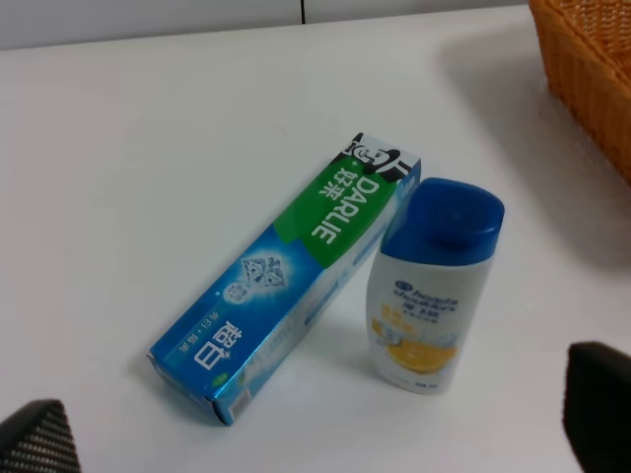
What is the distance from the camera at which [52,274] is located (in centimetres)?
44.3

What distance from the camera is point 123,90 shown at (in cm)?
57.9

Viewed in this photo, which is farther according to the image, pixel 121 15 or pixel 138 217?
pixel 121 15

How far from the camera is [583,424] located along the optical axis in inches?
4.34

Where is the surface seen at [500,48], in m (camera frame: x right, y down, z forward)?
(0.187, -0.185, 0.607)

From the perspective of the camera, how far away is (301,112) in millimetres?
553

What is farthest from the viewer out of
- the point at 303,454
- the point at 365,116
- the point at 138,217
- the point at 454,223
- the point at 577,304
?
the point at 365,116

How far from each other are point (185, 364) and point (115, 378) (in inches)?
2.68

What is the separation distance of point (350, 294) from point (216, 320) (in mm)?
104

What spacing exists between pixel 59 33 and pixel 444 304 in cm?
52.6

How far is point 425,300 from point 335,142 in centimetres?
26.1

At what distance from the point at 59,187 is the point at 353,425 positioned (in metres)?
0.310

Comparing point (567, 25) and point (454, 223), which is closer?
point (454, 223)

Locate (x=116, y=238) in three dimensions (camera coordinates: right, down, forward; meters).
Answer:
(-0.152, 0.005, 0.464)

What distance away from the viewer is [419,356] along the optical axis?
0.339 metres

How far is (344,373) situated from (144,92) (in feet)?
1.134

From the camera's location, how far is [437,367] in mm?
345

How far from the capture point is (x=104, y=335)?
41.0cm

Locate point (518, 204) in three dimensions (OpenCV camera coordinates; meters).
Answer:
(0.161, -0.022, 0.476)

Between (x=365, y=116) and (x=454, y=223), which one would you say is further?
(x=365, y=116)

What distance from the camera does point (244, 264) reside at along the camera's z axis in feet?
1.303

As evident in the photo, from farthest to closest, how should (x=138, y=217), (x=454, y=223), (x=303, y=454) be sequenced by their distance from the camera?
1. (x=138, y=217)
2. (x=303, y=454)
3. (x=454, y=223)

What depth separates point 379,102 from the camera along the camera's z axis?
558 millimetres
